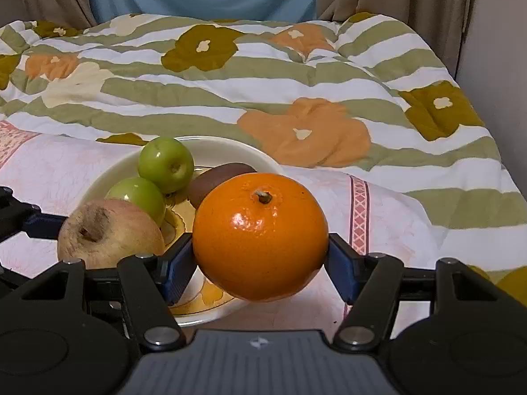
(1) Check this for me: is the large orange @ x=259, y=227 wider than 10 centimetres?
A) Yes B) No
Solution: B) No
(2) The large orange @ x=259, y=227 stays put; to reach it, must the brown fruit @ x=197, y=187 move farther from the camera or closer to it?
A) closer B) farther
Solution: A) closer
